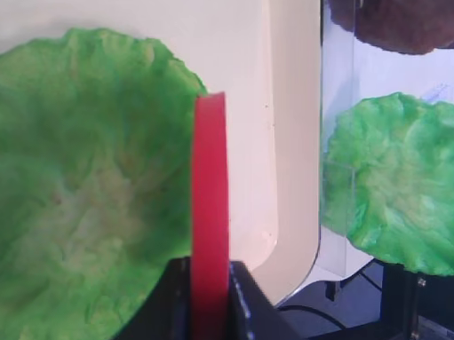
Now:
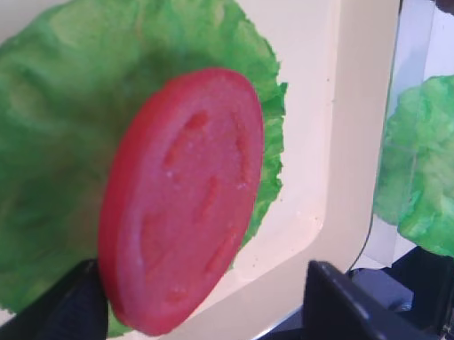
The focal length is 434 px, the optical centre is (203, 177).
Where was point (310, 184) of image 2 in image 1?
[260, 202]
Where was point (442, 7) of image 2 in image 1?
[360, 38]
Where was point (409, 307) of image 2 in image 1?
[378, 317]
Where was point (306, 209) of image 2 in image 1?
[258, 226]
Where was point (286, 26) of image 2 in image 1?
[221, 60]
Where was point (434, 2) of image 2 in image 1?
[352, 33]
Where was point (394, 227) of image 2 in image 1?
[343, 239]
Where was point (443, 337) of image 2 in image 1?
out of view
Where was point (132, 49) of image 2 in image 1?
[69, 88]
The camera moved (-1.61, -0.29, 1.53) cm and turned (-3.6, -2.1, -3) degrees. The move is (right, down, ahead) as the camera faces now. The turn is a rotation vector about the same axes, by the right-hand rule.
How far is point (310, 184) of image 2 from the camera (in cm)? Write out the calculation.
Same point in image 1: (260, 202)
Lens distortion: small
With the camera's turn undone = (260, 202) rotated by (3.6, 2.1, 3) degrees = (275, 178)
Parallax in x = 275 - 310 = -35 px
Pixels from centre = 275 - 203 = 72 px
Depth = (focal length × move right - pixels from centre × move ahead) / parallax = (434 × (-1.61) - 72 × 1.53) / (-35) = (-698.74 - 110.16) / (-35) = -808.9 / (-35) = 23.1 cm
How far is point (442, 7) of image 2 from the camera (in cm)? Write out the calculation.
Same point in image 1: (360, 38)
Lens distortion: small
With the camera's turn undone = (360, 38) rotated by (3.6, 2.1, 3) degrees = (390, 14)
Parallax in x = 390 - 442 = -52 px
Pixels from centre = 390 - 203 = 187 px
Depth = (focal length × move right - pixels from centre × move ahead) / parallax = (434 × (-1.61) - 187 × 1.53) / (-52) = (-698.74 - 286.11) / (-52) = -984.85 / (-52) = 18.9 cm
